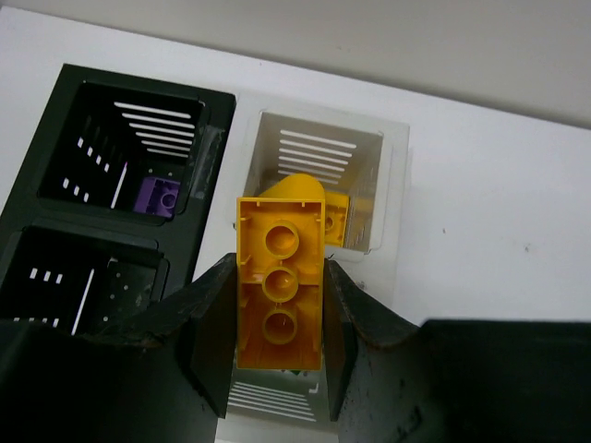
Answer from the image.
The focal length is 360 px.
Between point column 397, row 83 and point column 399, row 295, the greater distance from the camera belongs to point column 397, row 83.
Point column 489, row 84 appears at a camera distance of 13.9 in.
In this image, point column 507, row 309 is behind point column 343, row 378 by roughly 9.7 in.
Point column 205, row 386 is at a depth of 3.6 in.
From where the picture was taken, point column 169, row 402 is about 2.6 in away.
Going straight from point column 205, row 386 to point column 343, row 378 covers 1.4 in.
